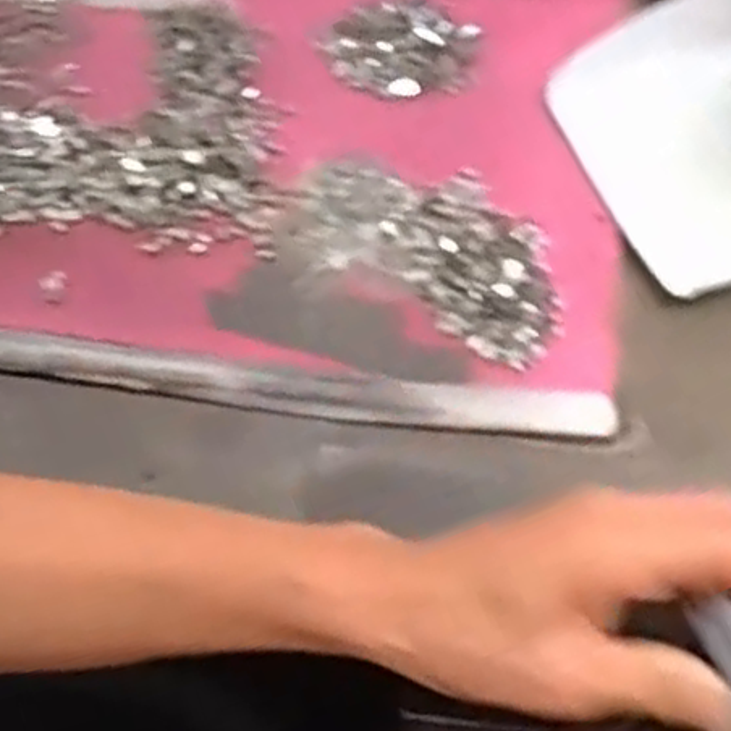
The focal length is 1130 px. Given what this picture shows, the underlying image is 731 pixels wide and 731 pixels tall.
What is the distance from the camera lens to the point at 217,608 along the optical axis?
15.04 inches

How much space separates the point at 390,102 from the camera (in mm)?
579

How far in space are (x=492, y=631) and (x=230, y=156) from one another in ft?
0.985

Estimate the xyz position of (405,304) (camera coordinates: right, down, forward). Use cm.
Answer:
(1.9, -2.8, 52.5)

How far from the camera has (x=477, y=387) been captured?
1.661 feet

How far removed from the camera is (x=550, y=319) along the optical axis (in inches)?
20.24

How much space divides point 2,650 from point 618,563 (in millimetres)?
212

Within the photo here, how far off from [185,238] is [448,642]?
0.262 metres

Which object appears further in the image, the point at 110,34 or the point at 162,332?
the point at 110,34

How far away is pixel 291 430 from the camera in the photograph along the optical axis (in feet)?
1.663

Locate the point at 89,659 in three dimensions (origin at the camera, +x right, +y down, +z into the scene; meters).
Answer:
(-0.097, 0.103, 0.404)

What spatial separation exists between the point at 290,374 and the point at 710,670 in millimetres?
234

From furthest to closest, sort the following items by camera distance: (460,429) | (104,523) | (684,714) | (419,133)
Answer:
(419,133) > (460,429) > (104,523) > (684,714)

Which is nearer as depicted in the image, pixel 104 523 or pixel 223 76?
pixel 104 523

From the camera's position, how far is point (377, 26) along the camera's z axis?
59.3cm

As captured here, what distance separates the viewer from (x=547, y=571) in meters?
0.350

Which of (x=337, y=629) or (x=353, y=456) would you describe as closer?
(x=337, y=629)

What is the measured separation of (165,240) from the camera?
1.777 ft

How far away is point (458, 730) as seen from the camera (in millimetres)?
1025

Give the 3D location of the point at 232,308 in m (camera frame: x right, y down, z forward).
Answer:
(-0.062, -0.027, 0.526)

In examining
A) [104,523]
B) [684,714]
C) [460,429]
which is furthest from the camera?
[460,429]

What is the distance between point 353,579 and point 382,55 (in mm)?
319

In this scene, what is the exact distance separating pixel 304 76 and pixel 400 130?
0.210 feet
